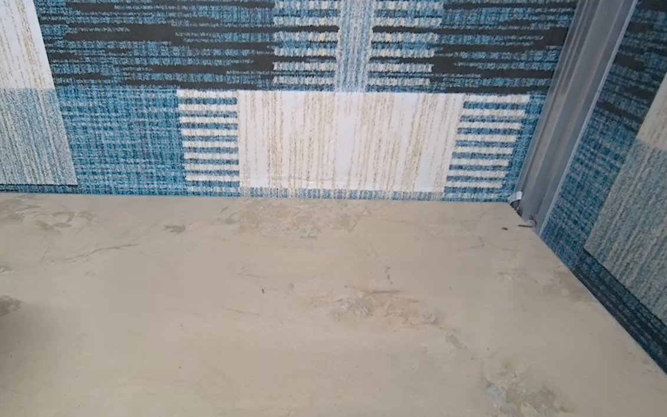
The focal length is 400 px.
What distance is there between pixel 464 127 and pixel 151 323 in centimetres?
39.8

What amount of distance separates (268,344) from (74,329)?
0.148 m

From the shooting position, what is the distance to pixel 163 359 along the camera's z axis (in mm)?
256

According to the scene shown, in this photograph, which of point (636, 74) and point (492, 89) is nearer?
point (636, 74)

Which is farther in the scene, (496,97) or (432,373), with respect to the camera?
(496,97)

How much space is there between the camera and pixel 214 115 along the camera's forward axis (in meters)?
0.466

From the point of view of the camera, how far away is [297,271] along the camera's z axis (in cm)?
35.9

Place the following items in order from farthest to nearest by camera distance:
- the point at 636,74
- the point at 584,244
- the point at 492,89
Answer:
the point at 492,89 → the point at 584,244 → the point at 636,74

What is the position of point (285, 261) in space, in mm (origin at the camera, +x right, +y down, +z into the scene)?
(-47, 47, 371)

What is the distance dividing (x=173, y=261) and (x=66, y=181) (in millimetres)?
245

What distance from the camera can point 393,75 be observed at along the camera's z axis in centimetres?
47.1

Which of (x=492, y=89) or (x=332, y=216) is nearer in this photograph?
(x=332, y=216)

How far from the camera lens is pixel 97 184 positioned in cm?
48.2

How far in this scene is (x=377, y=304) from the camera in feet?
1.094

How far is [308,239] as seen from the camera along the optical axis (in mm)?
405

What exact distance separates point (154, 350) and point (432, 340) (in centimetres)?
20.6

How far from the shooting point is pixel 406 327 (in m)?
0.314

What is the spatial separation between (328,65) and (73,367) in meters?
0.371

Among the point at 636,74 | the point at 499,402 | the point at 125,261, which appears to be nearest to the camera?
the point at 499,402

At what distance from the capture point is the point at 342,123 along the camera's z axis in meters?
0.486

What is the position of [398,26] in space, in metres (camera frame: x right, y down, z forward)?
(0.063, -0.175, 0.452)

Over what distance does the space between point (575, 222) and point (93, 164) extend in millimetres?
561

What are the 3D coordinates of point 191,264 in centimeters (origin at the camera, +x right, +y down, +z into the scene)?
(-13.3, 4.9, 35.1)
